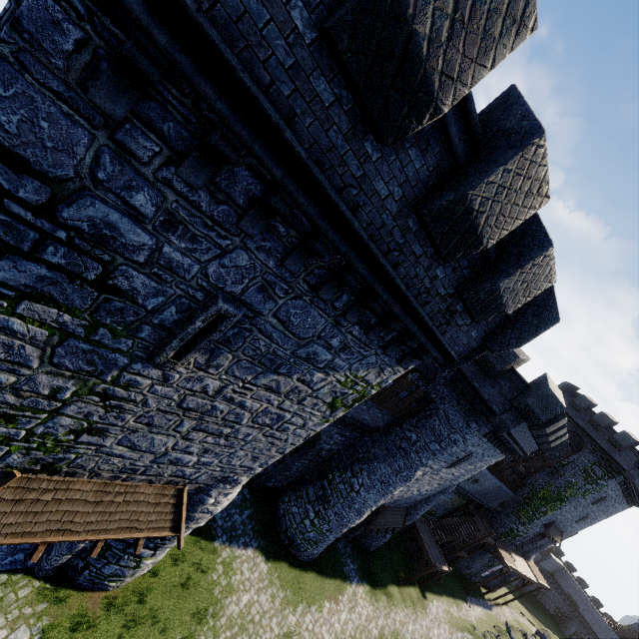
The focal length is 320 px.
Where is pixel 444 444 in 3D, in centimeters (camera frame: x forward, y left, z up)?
(1745, -684, -684)

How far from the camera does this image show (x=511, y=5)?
3064mm

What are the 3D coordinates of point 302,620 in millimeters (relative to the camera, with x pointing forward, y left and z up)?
(16859, 922, -15885)

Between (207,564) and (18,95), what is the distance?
17987 millimetres

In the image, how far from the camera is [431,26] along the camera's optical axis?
2.96 m

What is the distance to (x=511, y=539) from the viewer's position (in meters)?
35.9

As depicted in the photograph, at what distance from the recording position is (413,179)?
15.1ft

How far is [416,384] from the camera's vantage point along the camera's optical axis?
1105 inches

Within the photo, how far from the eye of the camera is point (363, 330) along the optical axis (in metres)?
7.48

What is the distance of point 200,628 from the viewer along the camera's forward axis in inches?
509

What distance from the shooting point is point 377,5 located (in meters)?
2.80

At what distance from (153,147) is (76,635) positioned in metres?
14.8

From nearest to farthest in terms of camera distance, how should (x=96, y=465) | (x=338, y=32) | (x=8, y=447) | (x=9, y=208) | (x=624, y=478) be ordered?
1. (x=338, y=32)
2. (x=9, y=208)
3. (x=8, y=447)
4. (x=96, y=465)
5. (x=624, y=478)

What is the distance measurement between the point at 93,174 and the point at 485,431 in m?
19.2

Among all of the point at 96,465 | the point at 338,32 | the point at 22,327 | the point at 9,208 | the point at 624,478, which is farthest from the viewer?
the point at 624,478

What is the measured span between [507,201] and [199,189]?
4401 millimetres

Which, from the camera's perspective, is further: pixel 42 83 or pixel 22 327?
pixel 22 327

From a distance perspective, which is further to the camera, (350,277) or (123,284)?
(350,277)

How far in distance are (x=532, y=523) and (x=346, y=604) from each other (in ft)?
85.0

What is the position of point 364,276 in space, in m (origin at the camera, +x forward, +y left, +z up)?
(5.70, -0.81, 0.77)

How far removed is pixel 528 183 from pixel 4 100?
6.33 meters

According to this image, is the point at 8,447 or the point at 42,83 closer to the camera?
the point at 42,83

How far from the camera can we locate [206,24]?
9.20 ft
